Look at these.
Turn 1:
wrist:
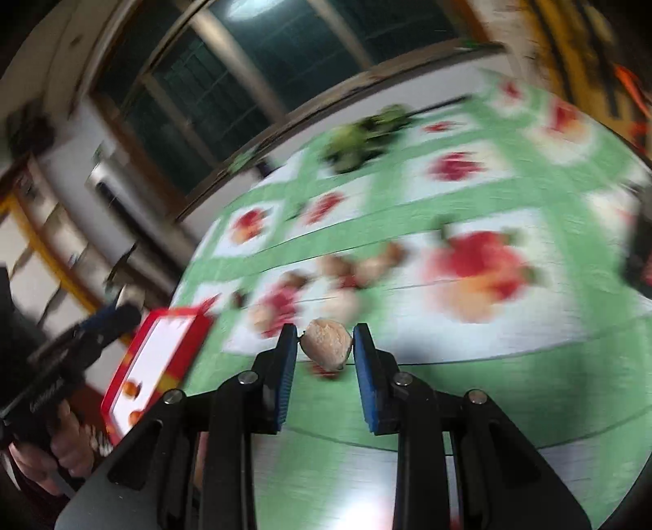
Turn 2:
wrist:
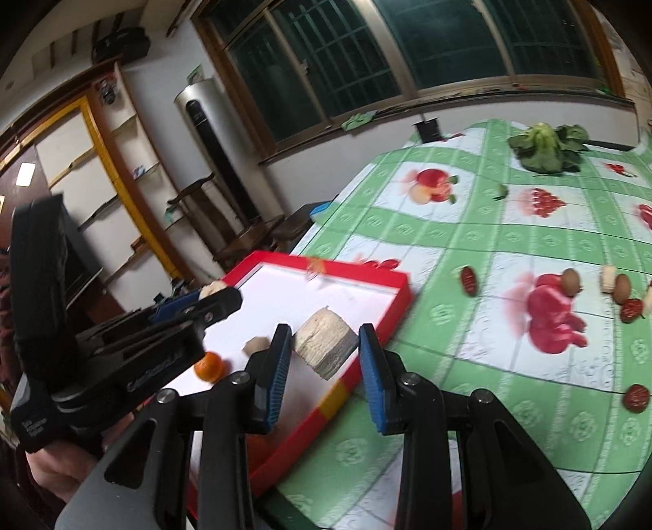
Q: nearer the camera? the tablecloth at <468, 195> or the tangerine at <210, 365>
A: the tangerine
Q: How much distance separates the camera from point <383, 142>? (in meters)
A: approx. 1.31 metres
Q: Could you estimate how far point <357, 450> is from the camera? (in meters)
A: approx. 0.13 metres
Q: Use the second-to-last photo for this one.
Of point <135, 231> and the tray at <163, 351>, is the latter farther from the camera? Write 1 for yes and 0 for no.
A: 0
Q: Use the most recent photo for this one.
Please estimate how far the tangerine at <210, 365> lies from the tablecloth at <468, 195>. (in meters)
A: approx. 0.41 metres
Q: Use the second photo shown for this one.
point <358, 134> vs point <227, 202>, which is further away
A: point <227, 202>
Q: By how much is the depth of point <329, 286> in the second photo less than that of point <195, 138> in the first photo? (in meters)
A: 1.19 metres
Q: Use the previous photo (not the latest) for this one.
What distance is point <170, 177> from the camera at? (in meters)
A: approx. 1.81 metres
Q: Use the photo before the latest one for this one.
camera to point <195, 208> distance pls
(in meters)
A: approx. 1.83 metres
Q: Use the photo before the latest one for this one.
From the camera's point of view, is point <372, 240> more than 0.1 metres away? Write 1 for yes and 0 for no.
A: 1
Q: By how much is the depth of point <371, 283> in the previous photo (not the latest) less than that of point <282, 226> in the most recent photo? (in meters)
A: 1.29 metres
